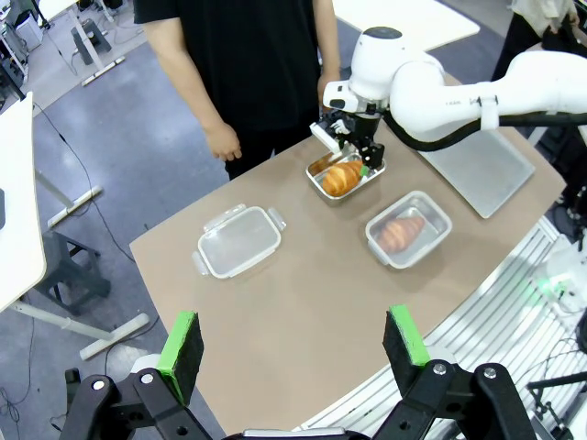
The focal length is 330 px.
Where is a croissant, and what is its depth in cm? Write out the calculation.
Location: (343, 176)
Endpoints: (322, 182), (360, 176)
Size in pixels = sqrt((360 - 322)^2 + (182 - 176)^2) = 38 px
Actual size: about 9.8 cm
Depth = focal length * actual size / size in pixels = 330 * 9.8 / 38 = 85.1 cm
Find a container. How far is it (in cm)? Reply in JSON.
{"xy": [416, 203], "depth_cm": 77.9}
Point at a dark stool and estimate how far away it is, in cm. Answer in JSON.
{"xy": [64, 269], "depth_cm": 138.3}
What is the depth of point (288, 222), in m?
0.810
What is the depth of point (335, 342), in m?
0.678
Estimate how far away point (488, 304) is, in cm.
81.1
